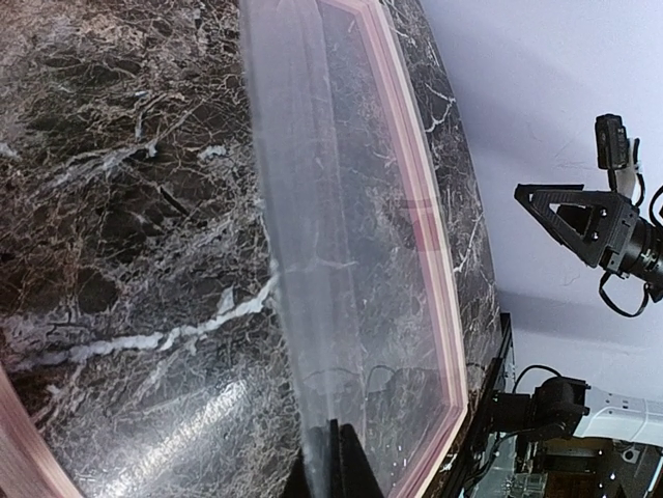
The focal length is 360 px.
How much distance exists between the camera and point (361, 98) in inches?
10.09

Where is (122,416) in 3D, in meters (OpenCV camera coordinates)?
(-0.076, 0.063, 0.110)

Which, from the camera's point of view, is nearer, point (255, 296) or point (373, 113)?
point (255, 296)

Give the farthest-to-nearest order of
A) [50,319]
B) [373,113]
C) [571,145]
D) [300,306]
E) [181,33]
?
[571,145]
[373,113]
[300,306]
[181,33]
[50,319]

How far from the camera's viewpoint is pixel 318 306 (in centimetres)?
20.0

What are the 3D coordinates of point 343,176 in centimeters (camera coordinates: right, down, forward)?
(1.4, -4.8, 22.8)

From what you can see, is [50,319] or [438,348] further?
[438,348]

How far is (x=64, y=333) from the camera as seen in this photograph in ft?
0.321

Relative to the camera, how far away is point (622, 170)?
248mm

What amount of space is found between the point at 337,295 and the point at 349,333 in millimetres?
28

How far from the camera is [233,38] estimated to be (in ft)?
0.538

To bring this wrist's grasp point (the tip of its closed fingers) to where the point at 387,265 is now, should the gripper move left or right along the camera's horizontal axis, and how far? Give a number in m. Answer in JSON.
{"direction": "right", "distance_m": 0.046}

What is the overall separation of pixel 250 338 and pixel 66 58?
0.481 ft

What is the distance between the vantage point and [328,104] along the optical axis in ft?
0.733

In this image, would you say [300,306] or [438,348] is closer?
[300,306]

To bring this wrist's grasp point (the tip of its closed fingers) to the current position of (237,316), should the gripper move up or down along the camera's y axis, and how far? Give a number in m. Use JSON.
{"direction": "up", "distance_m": 0.024}

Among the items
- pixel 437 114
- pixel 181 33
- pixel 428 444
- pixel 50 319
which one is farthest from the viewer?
pixel 437 114

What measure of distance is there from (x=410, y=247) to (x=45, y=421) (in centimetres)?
27.6

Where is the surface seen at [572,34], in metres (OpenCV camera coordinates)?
(0.375, -0.323, 0.372)

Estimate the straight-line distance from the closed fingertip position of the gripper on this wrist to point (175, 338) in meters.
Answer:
0.076

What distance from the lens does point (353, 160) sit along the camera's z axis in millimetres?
240

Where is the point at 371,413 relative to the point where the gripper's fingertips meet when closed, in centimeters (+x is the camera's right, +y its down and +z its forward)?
(3.2, 6.1, 14.1)

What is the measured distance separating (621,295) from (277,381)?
2.084 ft

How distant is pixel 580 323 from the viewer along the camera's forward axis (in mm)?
536

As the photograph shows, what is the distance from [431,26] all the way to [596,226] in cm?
43.0

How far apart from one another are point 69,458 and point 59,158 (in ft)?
0.354

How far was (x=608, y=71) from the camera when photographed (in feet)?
1.189
